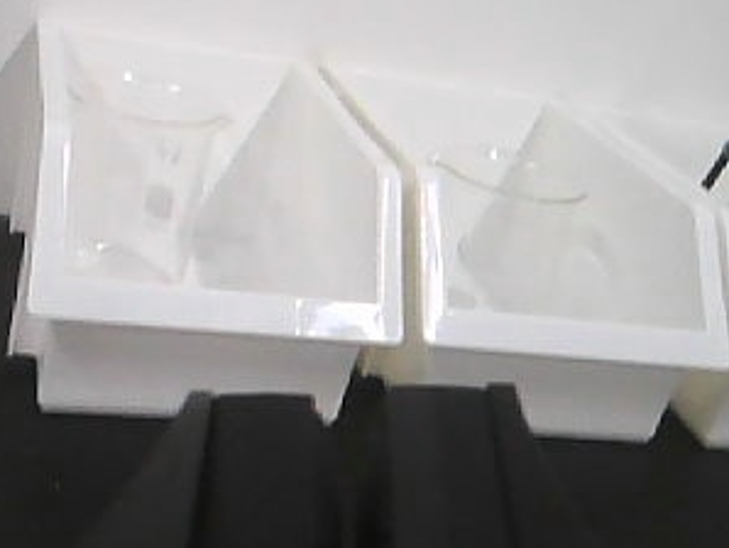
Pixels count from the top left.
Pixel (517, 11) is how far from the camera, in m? 0.706 m
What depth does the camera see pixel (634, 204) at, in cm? 61.1 cm
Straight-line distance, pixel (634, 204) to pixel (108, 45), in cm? 28.8 cm
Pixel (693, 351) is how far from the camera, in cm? 55.1 cm
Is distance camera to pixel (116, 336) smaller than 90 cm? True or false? True
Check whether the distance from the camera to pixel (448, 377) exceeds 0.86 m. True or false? False
